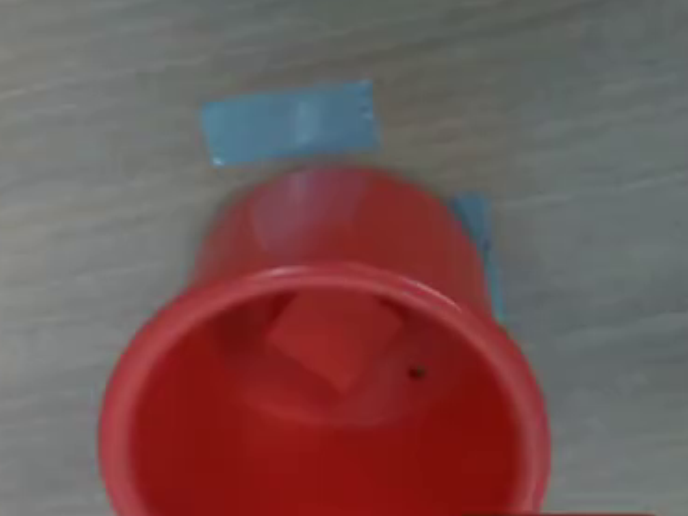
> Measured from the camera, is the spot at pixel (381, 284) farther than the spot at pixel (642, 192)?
no
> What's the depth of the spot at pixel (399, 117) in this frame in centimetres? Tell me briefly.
Close to 28.5 centimetres.
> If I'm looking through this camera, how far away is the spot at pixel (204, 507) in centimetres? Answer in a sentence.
It's roughly 27.4 centimetres from the lens.
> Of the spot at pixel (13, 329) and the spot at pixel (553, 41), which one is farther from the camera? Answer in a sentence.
The spot at pixel (13, 329) is further away.
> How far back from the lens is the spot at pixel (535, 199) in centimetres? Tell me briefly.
Roughly 29.4 centimetres.
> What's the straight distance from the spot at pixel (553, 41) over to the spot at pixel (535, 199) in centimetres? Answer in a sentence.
I'd say 4.3 centimetres.
